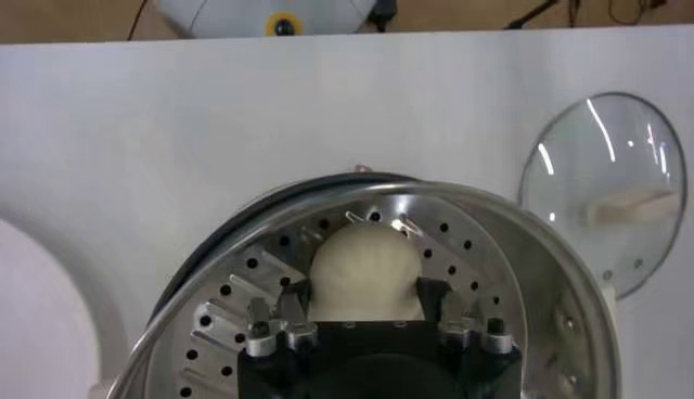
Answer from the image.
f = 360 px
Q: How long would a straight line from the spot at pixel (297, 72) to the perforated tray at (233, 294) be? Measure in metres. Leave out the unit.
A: 0.237
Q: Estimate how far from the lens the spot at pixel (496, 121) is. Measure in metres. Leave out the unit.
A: 0.429
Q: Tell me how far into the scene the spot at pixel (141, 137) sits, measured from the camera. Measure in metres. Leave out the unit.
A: 0.331
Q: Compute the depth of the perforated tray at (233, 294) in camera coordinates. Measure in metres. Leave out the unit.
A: 0.224
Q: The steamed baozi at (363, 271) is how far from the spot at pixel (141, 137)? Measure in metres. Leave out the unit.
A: 0.251
